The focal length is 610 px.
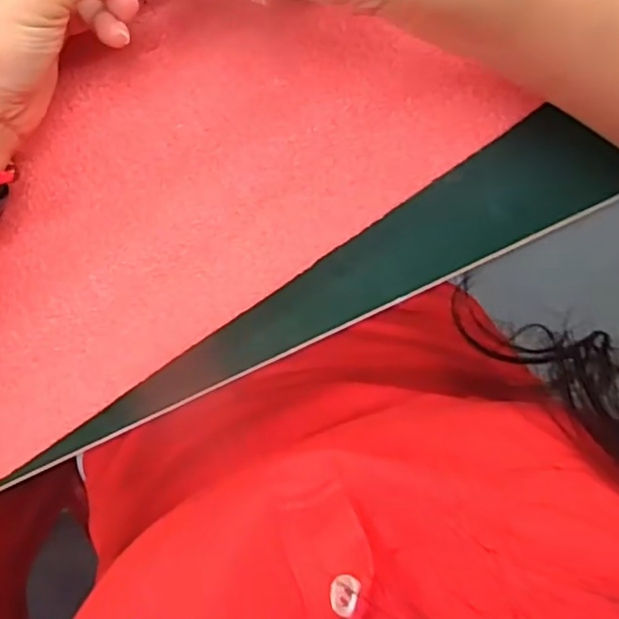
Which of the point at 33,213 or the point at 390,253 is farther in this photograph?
the point at 390,253

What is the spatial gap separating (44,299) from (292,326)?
0.114 metres

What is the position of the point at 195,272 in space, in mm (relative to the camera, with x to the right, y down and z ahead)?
(-51, -17, 272)

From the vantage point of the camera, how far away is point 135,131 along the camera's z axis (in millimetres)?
257

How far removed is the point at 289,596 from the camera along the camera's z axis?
0.236 m

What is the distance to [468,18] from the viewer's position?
0.214 meters

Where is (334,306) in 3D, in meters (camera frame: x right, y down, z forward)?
(0.010, -0.004, 0.298)

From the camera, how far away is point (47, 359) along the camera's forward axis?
0.886 ft

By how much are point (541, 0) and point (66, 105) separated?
0.190 meters

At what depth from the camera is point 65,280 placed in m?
0.264

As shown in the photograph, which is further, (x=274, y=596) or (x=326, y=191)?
(x=326, y=191)

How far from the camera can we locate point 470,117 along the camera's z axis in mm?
278

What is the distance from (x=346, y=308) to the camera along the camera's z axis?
30.0 centimetres

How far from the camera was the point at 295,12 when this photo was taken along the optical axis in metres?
0.257

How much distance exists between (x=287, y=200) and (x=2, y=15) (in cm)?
14.4

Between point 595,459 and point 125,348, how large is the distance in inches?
6.96

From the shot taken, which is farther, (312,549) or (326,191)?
(326,191)

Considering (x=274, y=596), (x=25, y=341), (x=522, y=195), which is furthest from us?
(x=522, y=195)

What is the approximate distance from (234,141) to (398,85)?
0.077 m

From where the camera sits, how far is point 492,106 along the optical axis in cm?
27.8

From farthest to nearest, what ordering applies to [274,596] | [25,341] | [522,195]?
[522,195] > [25,341] > [274,596]

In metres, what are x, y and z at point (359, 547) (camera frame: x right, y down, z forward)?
(0.013, 0.076, 0.240)

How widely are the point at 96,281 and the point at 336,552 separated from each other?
5.43 inches
